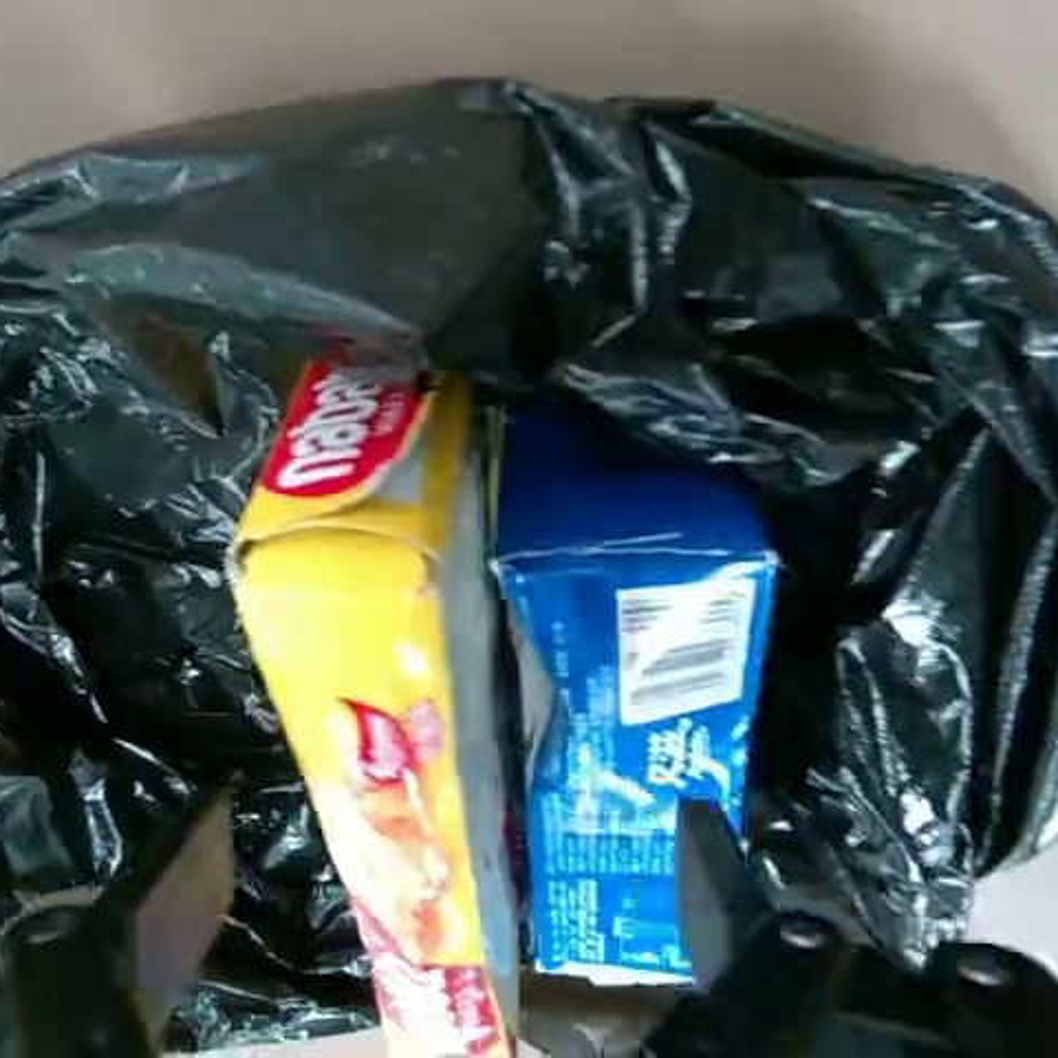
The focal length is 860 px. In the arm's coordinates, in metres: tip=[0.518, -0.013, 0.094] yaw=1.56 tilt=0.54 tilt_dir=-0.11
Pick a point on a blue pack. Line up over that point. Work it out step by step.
Blue pack: at (644, 706)
Going straight down, the gripper lands at: (458, 803)
Gap right in the picture ≈ 0.035 m
Gap up in the picture ≈ -0.002 m
Picture right, in the arm's axes = (cos(yaw), sin(yaw)) = (cos(1.56), sin(1.56)) = (0.011, 1.000)
Picture up, in the arm's axes = (-sin(yaw), cos(yaw)) = (-1.000, 0.011)
Move = gap right · picture right + gap up · picture up = 0.035 · (0.011, 1.000) + (-0.002) · (-1.000, 0.011) = (0.002, 0.035) m
Target = tip + move = (0.518, -0.013) + (0.002, 0.035) = (0.520, 0.022) m
Length of the move = √(0.002² + 0.035²) = 0.035 m
Lined up before the move (within 0.02 m)? 0.035 ≥ 0.02, so no
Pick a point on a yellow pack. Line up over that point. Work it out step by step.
Yellow pack: at (369, 750)
Going straight down, the gripper lands at: (458, 803)
Gap right in the picture ≈ -0.014 m
Gap up in the picture ≈ 0.018 m
Picture right, in the arm's axes = (cos(yaw), sin(yaw)) = (cos(1.56), sin(1.56)) = (0.011, 1.000)
Picture up, in the arm's axes = (-sin(yaw), cos(yaw)) = (-1.000, 0.011)
Move = gap right · picture right + gap up · picture up = -0.014 · (0.011, 1.000) + 0.018 · (-1.000, 0.011) = (-0.018, -0.014) m
Target = tip + move = (0.518, -0.013) + (-0.018, -0.014) = (0.500, -0.027) m
Length of the move = √((-0.018)² + (-0.014)²) = 0.023 m
Lined up before the move (within 0.02 m)? 0.023 ≥ 0.02, so no
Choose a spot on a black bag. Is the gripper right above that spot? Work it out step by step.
Black bag: at (895, 375)
Going straight down, the gripper lands at: (458, 803)
Gap right in the picture ≈ 0.076 m
Gap up in the picture ≈ 0.063 m
Picture right, in the arm's axes = (cos(yaw), sin(yaw)) = (cos(1.56), sin(1.56)) = (0.011, 1.000)
Picture up, in the arm's axes = (-sin(yaw), cos(yaw)) = (-1.000, 0.011)
Move = gap right · picture right + gap up · picture up = 0.076 · (0.011, 1.000) + 0.063 · (-1.000, 0.011) = (-0.062, 0.077) m
Target = tip + move = (0.518, -0.013) + (-0.062, 0.077) = (0.456, 0.064) m
Length of the move = √((-0.062)² + 0.077²) = 0.099 m
Lined up (within 0.02 m)? 0.099 ≥ 0.02, so no
